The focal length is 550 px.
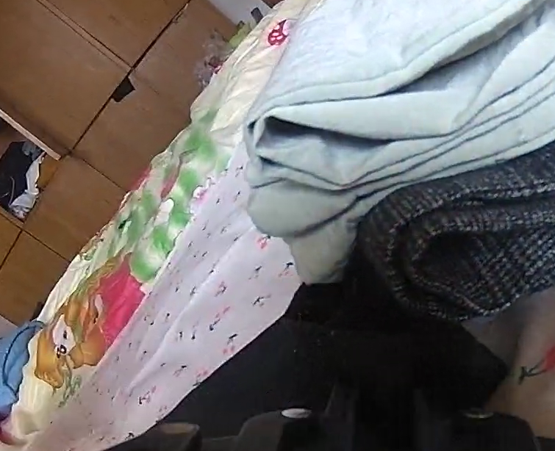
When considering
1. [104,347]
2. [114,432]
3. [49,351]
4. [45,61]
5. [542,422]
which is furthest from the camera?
[45,61]

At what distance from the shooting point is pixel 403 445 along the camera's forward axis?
0.119m

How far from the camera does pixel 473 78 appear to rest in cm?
13.7

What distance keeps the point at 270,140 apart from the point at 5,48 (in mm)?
2277

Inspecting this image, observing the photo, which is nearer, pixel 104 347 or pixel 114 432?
pixel 114 432

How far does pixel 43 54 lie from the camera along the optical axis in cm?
203.6

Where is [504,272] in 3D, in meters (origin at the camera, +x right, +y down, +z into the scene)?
(0.064, 0.013, 0.145)

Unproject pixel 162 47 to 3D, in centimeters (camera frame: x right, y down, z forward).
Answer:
(-49.6, -73.2, 215.5)

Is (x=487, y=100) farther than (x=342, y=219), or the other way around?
(x=342, y=219)

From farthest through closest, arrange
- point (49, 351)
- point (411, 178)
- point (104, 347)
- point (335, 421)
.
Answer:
point (49, 351)
point (104, 347)
point (411, 178)
point (335, 421)

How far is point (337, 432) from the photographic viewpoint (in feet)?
0.305

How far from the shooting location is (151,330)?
1.481 feet

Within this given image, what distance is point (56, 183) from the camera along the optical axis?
7.321 feet

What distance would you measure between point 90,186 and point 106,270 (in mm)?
1614

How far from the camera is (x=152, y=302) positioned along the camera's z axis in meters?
0.498

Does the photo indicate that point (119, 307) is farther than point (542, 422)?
Yes

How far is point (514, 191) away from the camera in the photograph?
0.137 m

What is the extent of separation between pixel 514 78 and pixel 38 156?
2528 mm

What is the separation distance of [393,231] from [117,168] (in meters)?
2.252

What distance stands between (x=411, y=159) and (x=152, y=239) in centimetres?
51.2

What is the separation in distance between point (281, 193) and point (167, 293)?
329mm

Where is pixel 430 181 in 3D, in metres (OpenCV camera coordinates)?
(0.043, -0.013, 0.150)

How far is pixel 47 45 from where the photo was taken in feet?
6.643
